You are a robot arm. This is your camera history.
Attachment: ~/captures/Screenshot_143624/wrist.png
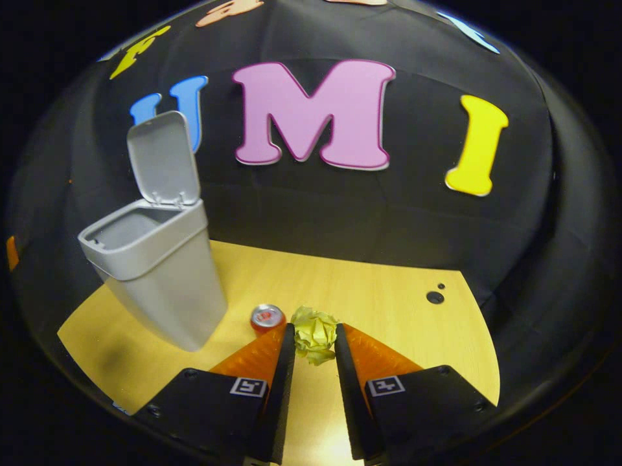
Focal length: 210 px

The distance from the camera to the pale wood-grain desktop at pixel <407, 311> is 18.1 in.
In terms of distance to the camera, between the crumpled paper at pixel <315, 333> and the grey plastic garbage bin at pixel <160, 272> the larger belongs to the grey plastic garbage bin.
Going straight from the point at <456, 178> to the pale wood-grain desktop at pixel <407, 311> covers 16.2 in.
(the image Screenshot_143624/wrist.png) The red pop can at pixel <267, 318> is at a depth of 12.3 in.
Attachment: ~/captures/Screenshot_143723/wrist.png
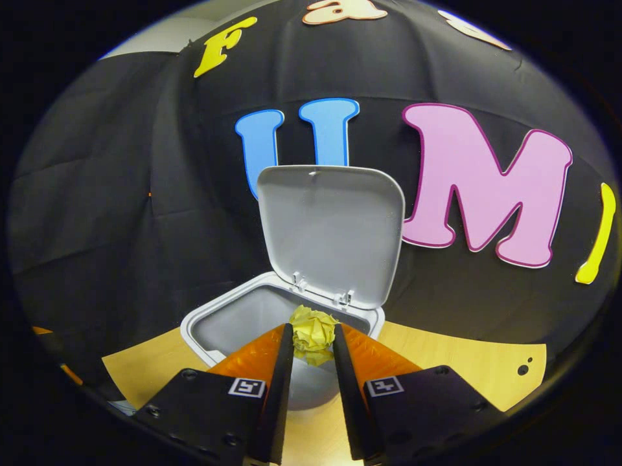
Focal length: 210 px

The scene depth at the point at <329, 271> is 10.8 in.
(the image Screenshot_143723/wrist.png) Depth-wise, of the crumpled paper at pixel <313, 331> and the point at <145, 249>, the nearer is the crumpled paper at pixel <313, 331>.
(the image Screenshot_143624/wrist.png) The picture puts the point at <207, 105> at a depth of 14.9 in.
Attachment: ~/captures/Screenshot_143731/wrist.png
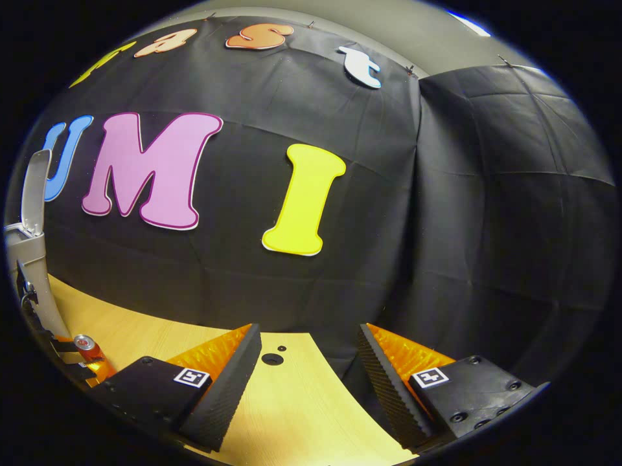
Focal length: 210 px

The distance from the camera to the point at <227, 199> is 17.8 in.
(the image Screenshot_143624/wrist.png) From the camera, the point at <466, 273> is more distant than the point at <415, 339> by 8.8 in.
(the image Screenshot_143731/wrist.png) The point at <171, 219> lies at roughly 15.9 in from the camera.
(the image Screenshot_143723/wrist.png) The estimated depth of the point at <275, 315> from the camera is 13.7 in.
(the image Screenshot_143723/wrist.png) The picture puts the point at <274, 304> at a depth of 13.5 in.
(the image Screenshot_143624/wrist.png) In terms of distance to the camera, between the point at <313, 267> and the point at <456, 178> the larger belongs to the point at <313, 267>.
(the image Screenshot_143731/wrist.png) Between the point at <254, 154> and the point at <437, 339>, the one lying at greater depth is the point at <437, 339>.
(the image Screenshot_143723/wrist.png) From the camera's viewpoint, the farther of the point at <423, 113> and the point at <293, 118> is the point at <293, 118>.
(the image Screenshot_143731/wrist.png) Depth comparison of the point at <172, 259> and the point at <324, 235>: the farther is the point at <324, 235>.
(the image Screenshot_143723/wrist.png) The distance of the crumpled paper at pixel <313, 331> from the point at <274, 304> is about 9.3 in.
